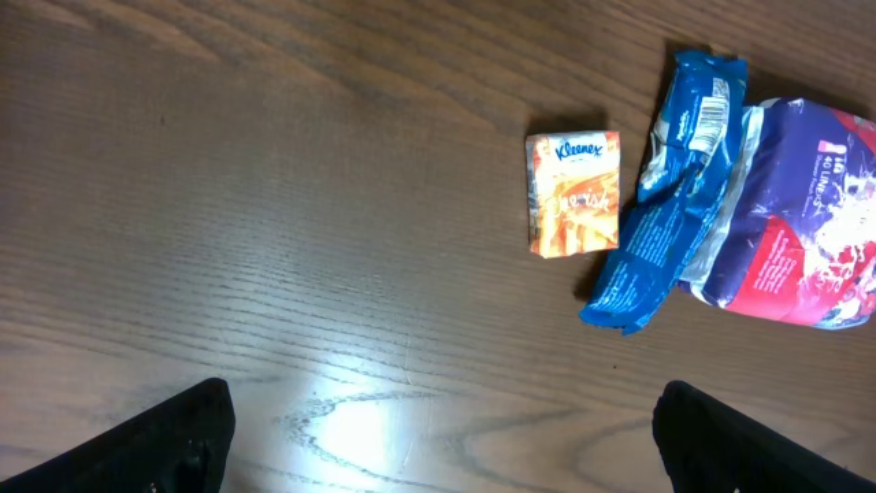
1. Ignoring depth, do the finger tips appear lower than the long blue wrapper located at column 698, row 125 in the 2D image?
yes
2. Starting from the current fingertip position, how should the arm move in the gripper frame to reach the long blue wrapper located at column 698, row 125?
15.6 cm right / 2.1 cm up / 20.2 cm forward
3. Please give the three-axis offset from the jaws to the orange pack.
7.7 cm right / 0.4 cm up / 18.5 cm forward
